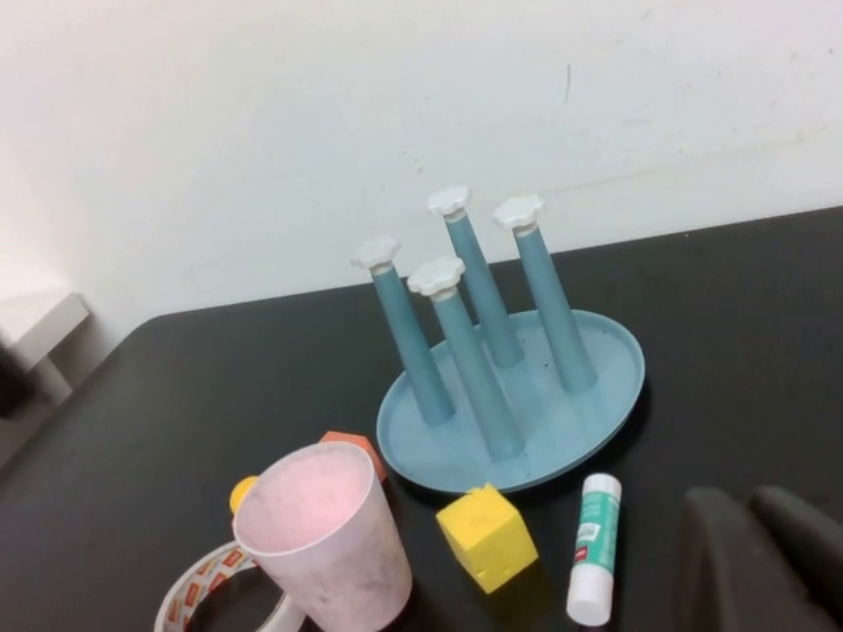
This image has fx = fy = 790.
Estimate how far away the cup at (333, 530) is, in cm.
38.7
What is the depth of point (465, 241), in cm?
47.3
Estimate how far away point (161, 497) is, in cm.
55.3
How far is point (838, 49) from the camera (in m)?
0.486
